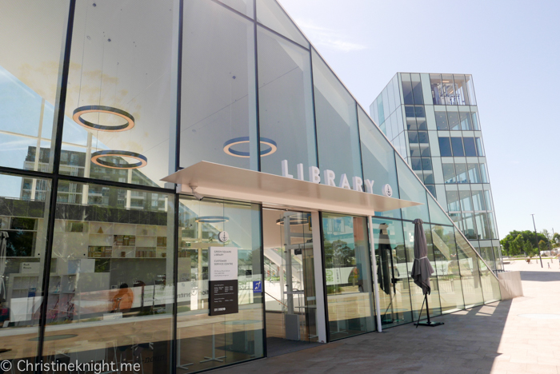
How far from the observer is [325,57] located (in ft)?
31.4

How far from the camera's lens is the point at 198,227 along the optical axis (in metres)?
6.00

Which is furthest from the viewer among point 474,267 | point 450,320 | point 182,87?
point 474,267

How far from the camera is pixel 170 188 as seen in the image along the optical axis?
18.9 feet

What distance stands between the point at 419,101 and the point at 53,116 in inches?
1379

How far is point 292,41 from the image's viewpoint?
891cm

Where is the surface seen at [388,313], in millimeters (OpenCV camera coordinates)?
(2954, 3455, 9695)

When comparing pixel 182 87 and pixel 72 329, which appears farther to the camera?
pixel 182 87

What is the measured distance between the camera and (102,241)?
15.9 feet

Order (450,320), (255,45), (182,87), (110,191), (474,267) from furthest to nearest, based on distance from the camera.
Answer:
1. (474,267)
2. (450,320)
3. (255,45)
4. (182,87)
5. (110,191)

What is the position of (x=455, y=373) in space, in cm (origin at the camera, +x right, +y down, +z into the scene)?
(265, 282, 536)

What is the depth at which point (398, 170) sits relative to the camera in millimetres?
11242

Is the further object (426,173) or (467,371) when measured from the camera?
(426,173)

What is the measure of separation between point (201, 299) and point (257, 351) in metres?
1.64

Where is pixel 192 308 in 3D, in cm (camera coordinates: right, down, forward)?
(-140, 193, 568)

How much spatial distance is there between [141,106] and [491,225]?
33.3m

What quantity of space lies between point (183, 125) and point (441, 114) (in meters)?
33.8

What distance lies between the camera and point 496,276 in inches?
577

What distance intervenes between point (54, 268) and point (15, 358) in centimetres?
102

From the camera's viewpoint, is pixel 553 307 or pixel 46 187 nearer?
pixel 46 187

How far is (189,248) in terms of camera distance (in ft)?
19.0

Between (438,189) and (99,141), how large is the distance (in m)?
31.9

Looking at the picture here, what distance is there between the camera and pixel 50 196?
179 inches
